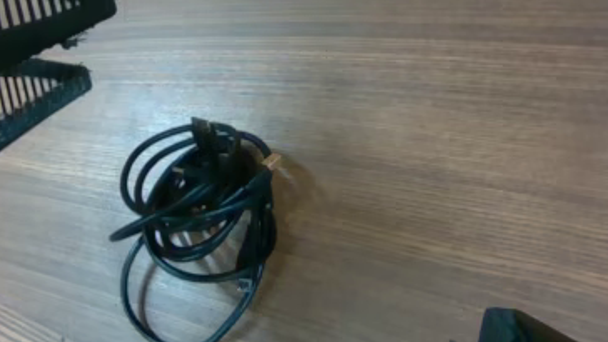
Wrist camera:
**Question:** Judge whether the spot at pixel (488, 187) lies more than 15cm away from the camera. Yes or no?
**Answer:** yes

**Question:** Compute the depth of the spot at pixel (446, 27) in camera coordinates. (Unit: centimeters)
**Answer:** 38.9cm

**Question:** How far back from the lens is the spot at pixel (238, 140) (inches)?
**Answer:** 14.3in

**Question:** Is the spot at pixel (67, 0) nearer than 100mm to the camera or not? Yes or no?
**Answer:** no

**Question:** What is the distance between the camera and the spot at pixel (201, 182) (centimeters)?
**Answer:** 34.8cm

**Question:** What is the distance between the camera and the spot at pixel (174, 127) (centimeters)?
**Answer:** 44.6cm

